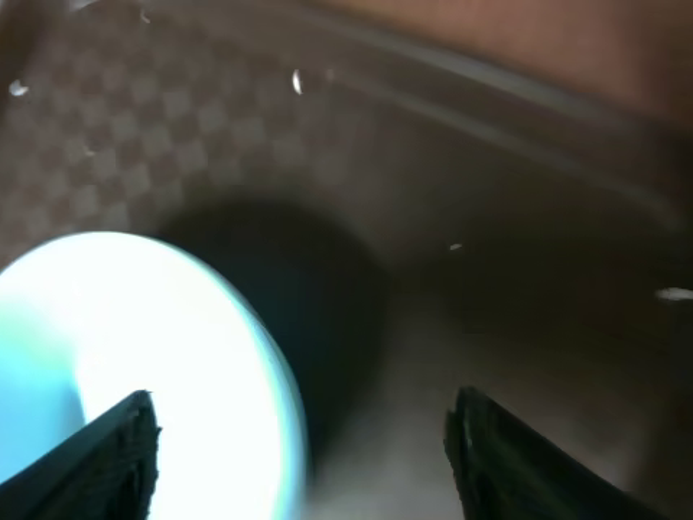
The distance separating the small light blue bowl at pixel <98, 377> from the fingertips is 3.5 in.
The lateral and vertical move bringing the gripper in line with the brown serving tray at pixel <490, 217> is 2.4 in right and 0.9 in up.
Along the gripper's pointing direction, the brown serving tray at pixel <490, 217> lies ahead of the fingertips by 2.7 in.
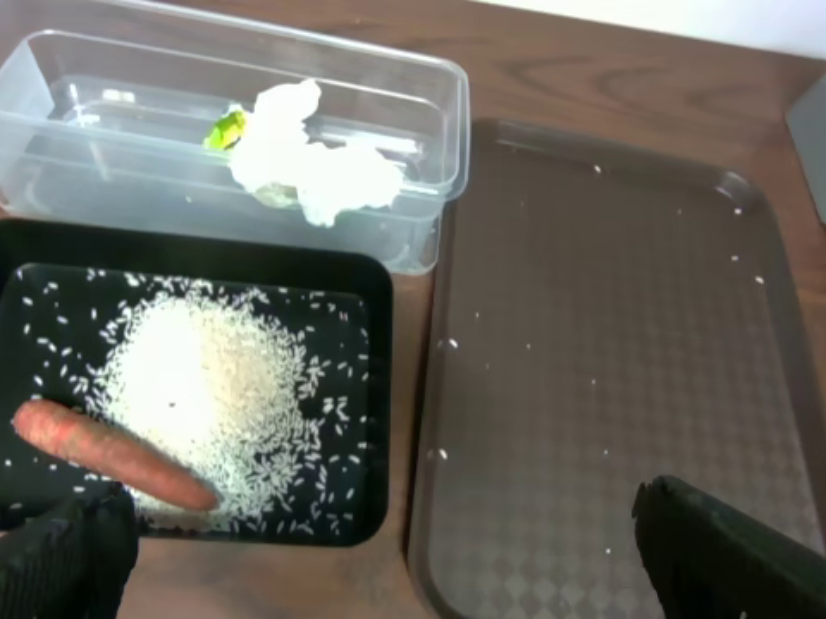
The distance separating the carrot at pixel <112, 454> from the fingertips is 10.7 in.
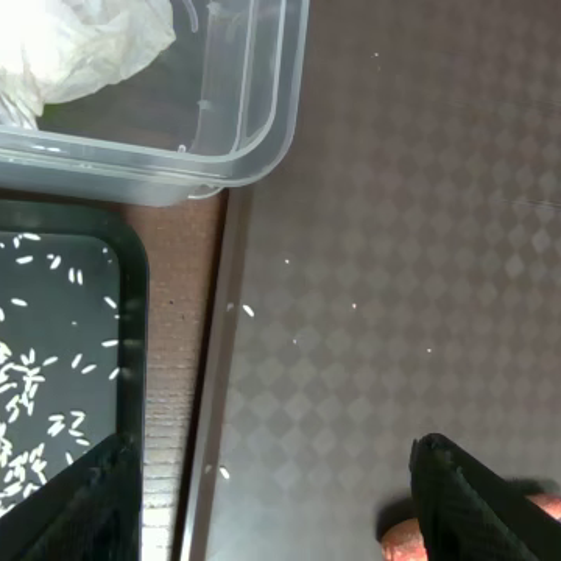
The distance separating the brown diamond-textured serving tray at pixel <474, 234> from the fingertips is 9.1 in.
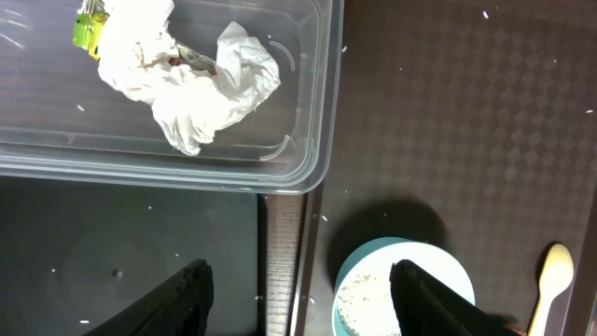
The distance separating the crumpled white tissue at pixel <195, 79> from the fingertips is 6.0 in.
